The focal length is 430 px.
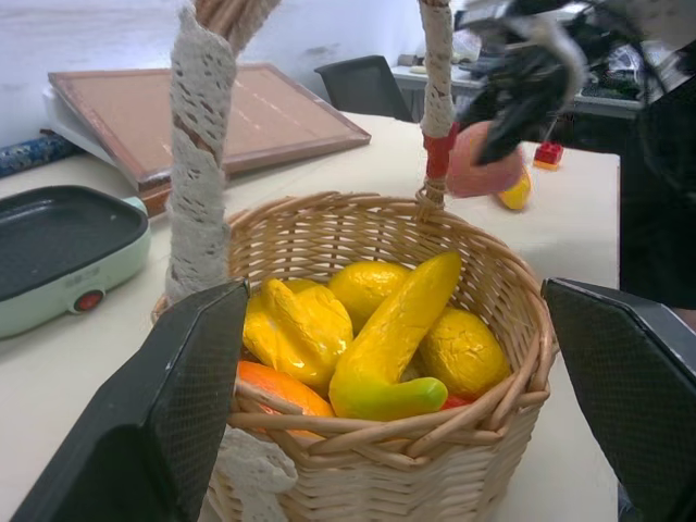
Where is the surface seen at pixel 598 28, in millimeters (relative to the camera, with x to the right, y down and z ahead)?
(178, -167, 296)

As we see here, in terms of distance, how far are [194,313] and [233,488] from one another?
10.8 cm

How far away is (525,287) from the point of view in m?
0.218

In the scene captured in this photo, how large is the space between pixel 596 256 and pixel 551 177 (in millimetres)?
230

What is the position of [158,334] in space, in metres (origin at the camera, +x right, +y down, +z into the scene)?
(-0.031, 0.012, 0.071)

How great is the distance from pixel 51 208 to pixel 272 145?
0.287 m

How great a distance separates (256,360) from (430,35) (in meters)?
0.195

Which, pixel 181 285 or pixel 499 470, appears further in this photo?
pixel 499 470

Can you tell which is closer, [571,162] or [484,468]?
[484,468]

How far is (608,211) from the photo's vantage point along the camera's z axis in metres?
0.547

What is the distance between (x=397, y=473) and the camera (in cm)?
13.7

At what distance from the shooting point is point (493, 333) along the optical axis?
0.258m

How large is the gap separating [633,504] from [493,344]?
173mm

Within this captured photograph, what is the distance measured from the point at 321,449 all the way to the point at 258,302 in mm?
151

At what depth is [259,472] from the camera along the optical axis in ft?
0.425

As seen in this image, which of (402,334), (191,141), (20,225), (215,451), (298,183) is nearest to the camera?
(215,451)

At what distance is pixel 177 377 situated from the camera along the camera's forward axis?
0.208 feet

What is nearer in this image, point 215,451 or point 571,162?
point 215,451

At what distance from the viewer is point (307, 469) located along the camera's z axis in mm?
133

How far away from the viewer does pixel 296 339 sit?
240 mm

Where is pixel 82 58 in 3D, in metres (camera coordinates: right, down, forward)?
(-0.408, -0.321, 0.650)

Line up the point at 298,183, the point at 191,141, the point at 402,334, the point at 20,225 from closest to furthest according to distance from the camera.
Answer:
the point at 191,141 → the point at 402,334 → the point at 20,225 → the point at 298,183

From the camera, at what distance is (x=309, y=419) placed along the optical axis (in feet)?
0.437
